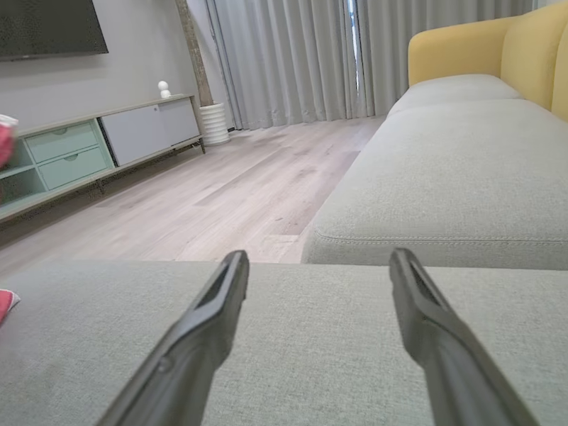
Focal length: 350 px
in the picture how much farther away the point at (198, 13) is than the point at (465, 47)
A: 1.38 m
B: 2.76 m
A: 1.38 m
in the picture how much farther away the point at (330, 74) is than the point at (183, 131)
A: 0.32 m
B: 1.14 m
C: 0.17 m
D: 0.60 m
D: 0.60 m
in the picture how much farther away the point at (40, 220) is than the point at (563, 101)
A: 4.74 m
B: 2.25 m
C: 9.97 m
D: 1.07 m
D: 1.07 m
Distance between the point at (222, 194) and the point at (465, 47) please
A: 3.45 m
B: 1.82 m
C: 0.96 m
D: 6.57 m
B: 1.82 m
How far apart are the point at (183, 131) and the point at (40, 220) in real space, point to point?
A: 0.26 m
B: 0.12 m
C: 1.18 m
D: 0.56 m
C: 1.18 m
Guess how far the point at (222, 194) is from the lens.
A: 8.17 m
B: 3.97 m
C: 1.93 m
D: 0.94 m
C: 1.93 m
